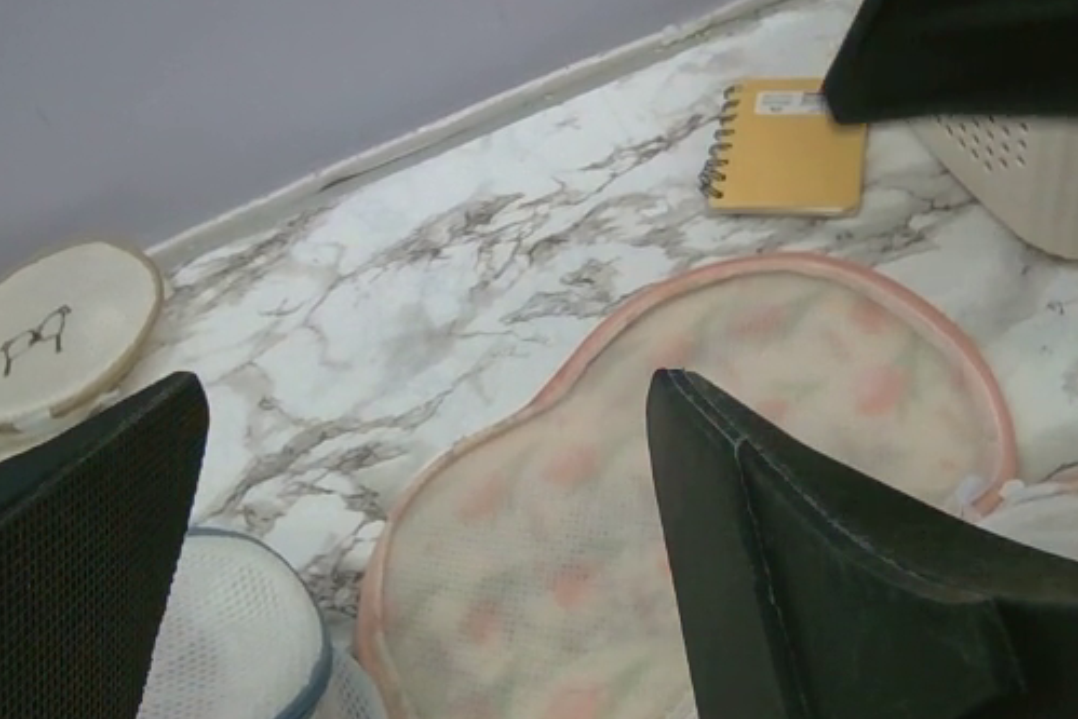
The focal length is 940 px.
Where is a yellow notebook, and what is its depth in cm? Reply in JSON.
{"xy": [783, 169], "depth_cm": 52.8}
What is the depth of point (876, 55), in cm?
20.9
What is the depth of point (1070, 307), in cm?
42.9
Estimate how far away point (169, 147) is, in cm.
64.9
